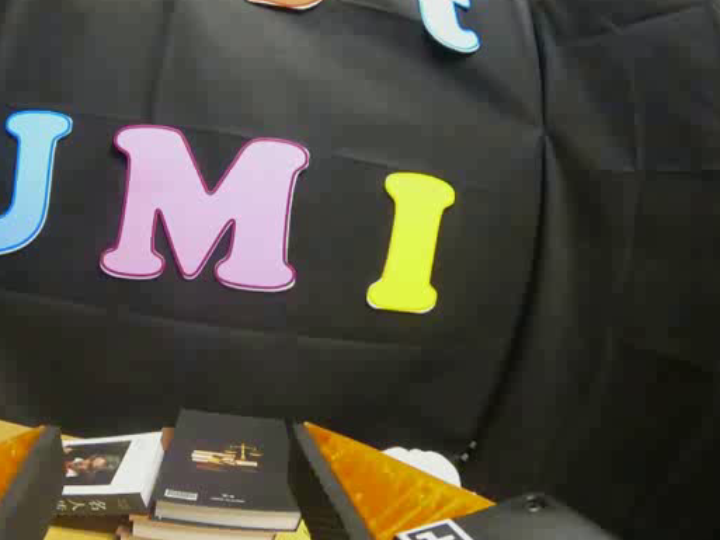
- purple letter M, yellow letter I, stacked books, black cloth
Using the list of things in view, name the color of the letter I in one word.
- Yellow
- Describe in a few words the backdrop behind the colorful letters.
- A creased black cloth or sheet
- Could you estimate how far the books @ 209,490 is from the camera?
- 449 millimeters.
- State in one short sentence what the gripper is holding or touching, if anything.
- The gripper does not appear to be holding anything.
